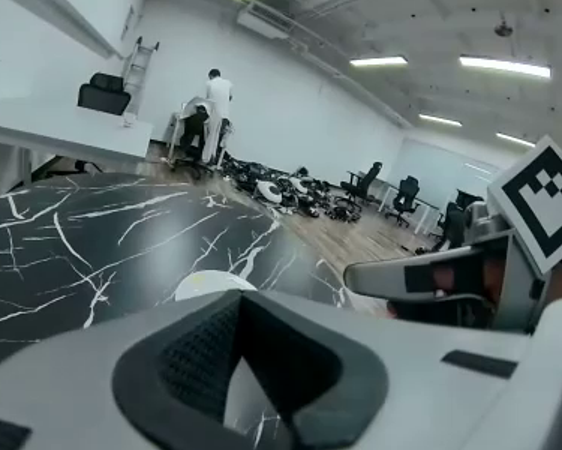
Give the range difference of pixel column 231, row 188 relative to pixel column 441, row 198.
About -2.42 meters.
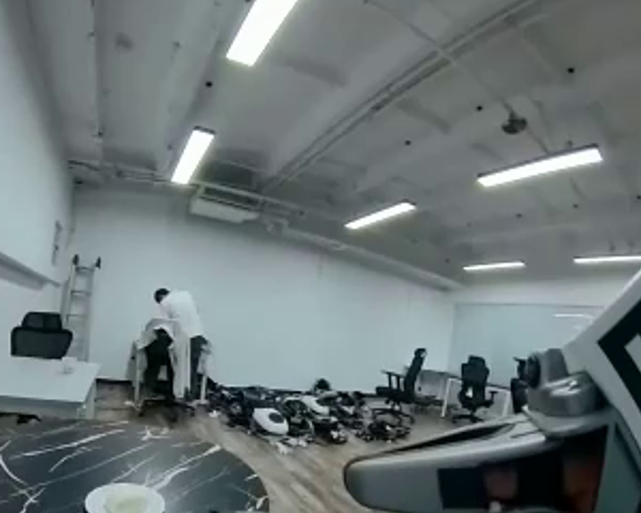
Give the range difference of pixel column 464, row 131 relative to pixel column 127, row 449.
About 3.43 meters.
